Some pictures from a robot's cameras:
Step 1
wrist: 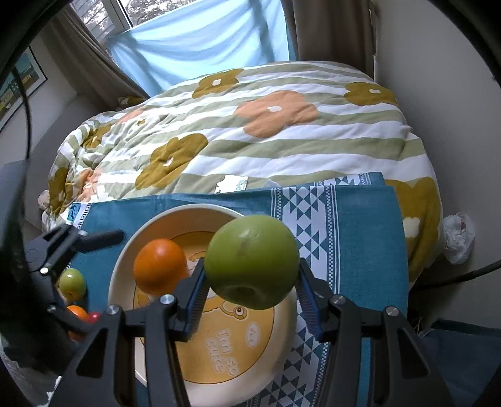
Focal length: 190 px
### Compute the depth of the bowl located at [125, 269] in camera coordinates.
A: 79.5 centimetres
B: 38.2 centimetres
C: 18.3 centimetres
C

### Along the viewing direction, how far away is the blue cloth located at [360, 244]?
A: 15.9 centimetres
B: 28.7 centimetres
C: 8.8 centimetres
A

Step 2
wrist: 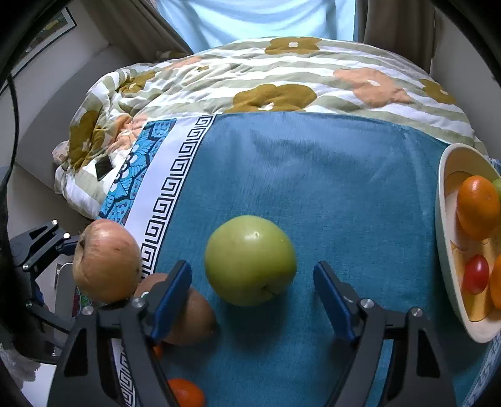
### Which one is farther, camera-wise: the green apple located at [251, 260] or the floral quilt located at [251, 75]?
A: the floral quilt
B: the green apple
A

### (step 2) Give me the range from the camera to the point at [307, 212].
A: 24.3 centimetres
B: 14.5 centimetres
B

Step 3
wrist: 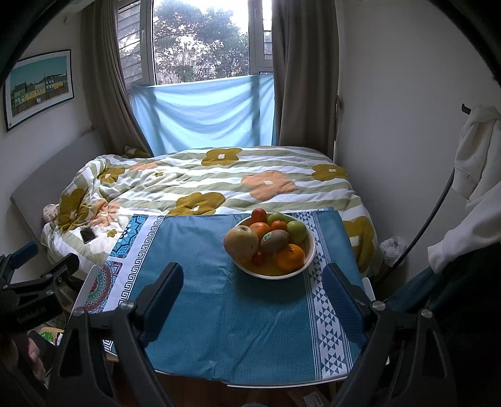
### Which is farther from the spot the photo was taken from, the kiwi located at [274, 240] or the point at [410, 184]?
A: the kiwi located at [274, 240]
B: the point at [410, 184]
B

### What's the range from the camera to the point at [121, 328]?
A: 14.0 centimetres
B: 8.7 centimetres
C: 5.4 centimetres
C

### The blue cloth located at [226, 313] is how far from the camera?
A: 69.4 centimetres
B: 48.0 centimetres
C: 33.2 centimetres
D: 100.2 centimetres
C

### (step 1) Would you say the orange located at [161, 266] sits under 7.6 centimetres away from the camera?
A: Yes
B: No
B

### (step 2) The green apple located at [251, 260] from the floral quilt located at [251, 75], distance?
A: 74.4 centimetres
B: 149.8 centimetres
A

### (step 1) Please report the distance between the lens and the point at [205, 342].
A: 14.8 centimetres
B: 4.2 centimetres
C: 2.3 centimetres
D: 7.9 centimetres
A

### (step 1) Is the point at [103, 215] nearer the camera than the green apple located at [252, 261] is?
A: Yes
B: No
B

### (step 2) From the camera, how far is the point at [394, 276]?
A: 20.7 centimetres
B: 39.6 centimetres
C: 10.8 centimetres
C

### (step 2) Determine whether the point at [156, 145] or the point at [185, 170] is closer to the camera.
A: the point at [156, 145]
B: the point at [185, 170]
B

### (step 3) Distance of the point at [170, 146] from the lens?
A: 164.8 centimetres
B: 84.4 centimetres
A

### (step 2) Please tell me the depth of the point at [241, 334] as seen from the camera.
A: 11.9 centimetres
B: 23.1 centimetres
A

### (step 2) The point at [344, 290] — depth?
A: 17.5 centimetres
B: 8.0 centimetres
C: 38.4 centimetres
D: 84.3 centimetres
B

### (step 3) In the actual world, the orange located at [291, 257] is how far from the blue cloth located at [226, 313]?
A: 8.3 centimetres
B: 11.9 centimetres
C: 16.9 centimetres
C

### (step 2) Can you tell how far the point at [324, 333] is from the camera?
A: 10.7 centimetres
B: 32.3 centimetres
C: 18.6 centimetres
A

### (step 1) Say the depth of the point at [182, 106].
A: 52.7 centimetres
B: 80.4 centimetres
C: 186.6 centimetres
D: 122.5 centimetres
B

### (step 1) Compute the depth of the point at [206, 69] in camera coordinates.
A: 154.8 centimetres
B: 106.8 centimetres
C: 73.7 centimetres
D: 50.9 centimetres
B

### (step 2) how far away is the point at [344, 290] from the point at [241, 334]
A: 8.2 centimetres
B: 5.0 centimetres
A

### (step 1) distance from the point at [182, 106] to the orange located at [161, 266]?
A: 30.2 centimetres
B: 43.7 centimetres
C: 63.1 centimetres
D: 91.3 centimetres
D

